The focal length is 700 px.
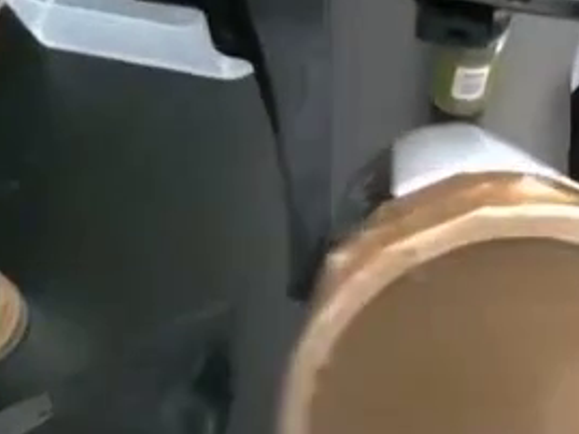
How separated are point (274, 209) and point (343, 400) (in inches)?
16.48

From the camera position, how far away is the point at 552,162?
49.7 centimetres

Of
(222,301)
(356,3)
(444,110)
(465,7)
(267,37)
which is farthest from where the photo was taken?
(356,3)

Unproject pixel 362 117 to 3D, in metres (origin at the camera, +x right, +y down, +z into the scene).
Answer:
(0.057, -0.076, 0.530)

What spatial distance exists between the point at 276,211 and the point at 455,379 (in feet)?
1.38

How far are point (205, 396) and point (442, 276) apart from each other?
3.8 cm

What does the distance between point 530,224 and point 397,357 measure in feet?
0.07

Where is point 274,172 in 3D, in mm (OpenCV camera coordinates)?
(-8, -32, 513)

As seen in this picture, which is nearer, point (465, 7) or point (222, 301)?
point (465, 7)

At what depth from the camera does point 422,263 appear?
0.08 metres

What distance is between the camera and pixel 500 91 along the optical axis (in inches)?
20.97

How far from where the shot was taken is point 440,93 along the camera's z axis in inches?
20.23

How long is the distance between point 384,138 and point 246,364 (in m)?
0.19

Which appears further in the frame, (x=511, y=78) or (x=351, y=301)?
(x=511, y=78)

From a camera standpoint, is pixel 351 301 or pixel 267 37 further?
pixel 267 37

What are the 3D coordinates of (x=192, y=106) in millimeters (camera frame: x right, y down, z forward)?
(-69, -83, 546)

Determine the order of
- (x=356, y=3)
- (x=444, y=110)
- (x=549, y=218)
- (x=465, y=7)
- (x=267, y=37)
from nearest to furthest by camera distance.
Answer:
(x=549, y=218) → (x=267, y=37) → (x=465, y=7) → (x=444, y=110) → (x=356, y=3)

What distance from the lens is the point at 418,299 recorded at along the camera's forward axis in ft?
0.26

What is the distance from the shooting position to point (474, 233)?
0.08 metres

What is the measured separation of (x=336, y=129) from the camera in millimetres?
526

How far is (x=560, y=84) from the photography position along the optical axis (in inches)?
20.94

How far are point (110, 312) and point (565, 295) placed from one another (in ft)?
1.39

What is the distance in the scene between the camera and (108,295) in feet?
1.57
